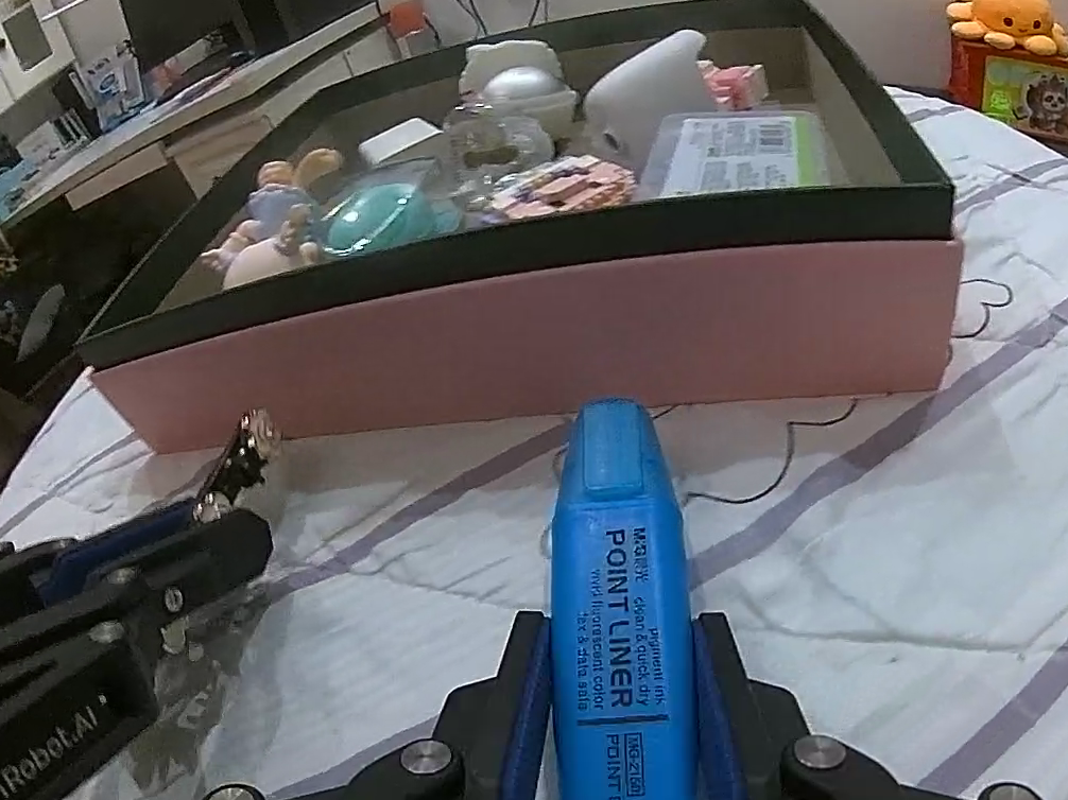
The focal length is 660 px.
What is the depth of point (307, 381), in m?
0.175
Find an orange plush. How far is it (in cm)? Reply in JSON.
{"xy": [1009, 14], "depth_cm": 68.6}
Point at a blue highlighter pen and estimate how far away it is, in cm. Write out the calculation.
Pixel: (619, 559)
Endpoints: (552, 653), (692, 648)
Apparent size = √((692 - 552)² + (653 - 648)²) = 140 px
Physical size ≈ 2.3 cm
Depth = focal length · physical size / apparent size = 660 · 2.3 / 140 = 10.8 cm
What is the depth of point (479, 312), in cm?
15.3
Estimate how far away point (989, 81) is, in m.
0.783
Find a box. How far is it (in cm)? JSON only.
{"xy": [1055, 100], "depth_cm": 75.2}
